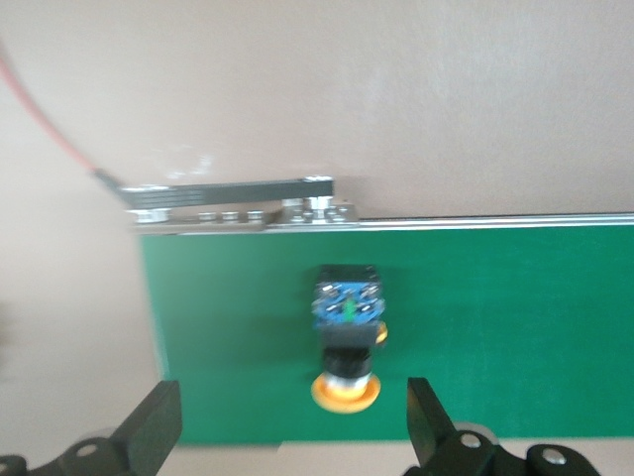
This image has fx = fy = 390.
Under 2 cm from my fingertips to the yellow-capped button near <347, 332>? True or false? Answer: False
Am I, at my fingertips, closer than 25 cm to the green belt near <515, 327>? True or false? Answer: True
